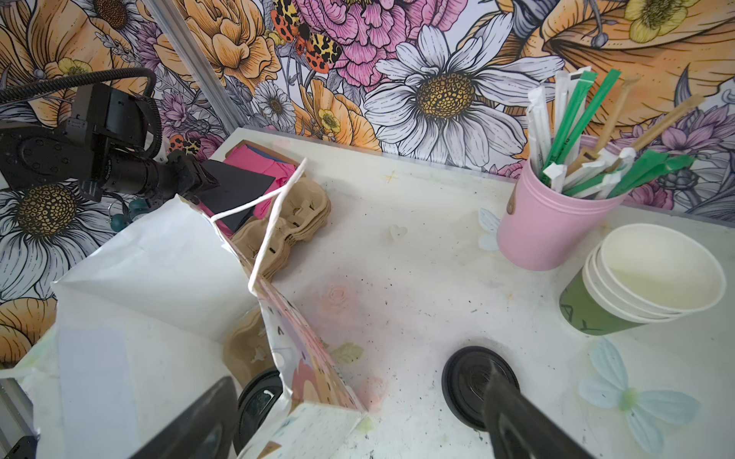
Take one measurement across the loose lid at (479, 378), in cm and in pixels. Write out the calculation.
True span ≈ 8.8 cm
Edge pixels: (453, 413), (498, 354)
Apparent span = √((498 - 453)² + (413 - 354)²) = 74 px
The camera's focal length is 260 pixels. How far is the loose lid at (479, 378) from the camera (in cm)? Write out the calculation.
Depth = focal length × true span / apparent span = 260 × 8.8 / 74 = 30.9 cm
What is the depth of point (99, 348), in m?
0.21
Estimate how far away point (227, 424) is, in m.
0.09
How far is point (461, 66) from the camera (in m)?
0.41
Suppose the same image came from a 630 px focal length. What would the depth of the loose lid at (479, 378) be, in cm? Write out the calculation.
Depth = focal length × true span / apparent span = 630 × 8.8 / 74 = 74.9 cm
